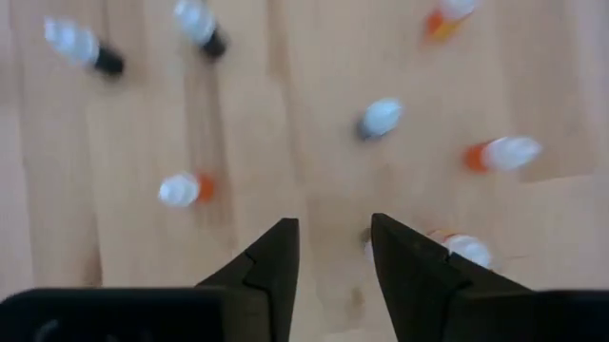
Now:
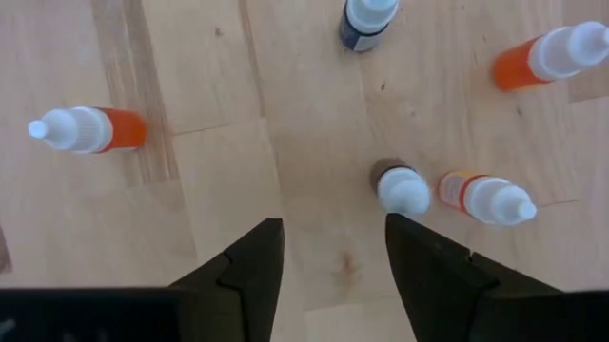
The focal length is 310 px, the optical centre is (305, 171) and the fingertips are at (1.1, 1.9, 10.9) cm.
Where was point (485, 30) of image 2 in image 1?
[458, 131]
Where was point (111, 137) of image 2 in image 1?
[198, 193]
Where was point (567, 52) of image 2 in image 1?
[508, 154]
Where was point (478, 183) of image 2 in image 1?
[454, 239]
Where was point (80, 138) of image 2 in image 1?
[184, 194]
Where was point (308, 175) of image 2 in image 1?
[331, 227]
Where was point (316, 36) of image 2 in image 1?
[340, 129]
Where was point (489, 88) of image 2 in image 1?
[462, 171]
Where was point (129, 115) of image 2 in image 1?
[206, 177]
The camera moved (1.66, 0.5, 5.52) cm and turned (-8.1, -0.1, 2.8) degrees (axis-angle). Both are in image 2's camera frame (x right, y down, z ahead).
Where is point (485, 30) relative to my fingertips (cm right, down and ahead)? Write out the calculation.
Match in image 1: (458, 131)
Lens distortion: small
With the camera's turn undone = (458, 131) rotated by (8.1, 0.1, -2.8) degrees = (460, 77)
Shift in y = 77 - 30 = 47 px
Pixels from centre = 77 - 171 = -94 px
Depth = (focal length * move down - pixels from centre * move ahead) / shift = (310 * 0.5 - (-94) * 5.52) / 47 = (155 - (-518.88)) / 47 = 673.88 / 47 = 14.3 cm
Right of the camera = (x - centre x) * depth / focal length = (485 - 305) * 14.3 / 310 = 8.3 cm
Down from the camera = (y - centre y) * depth / focal length = (30 - 171) * 14.3 / 310 = -6.5 cm
From the fingertips = (right, down, depth) - fingertips = (8.3, -6.5, 14.3) - (1.1, 1.9, 10.9) = (7.2, -8.4, 3.4) cm
Between the fingers? no
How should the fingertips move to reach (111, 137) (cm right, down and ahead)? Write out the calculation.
Match in image 1: (198, 193)
Lens distortion: small
With the camera's turn undone = (198, 193) rotated by (8.1, 0.1, -2.8) degrees = (199, 154)
Shift in x = 199 - 111 = 88 px
Pixels from centre = 199 - 305 = -106 px
Depth = (focal length * move right - pixels from centre * move ahead) / shift = (310 * 1.66 - (-106) * 5.52) / 88 = (514.6 - (-585.12)) / 88 = 1099.72 / 88 = 12.5 cm
Right of the camera = (x - centre x) * depth / focal length = (111 - 305) * 12.5 / 310 = -7.8 cm
Down from the camera = (y - centre y) * depth / focal length = (137 - 171) * 12.5 / 310 = -1.4 cm
From the fingertips = (right, down, depth) - fingertips = (-7.8, -1.4, 12.5) - (1.1, 1.9, 10.9) = (-8.9, -3.3, 1.6) cm
Between the fingers? no
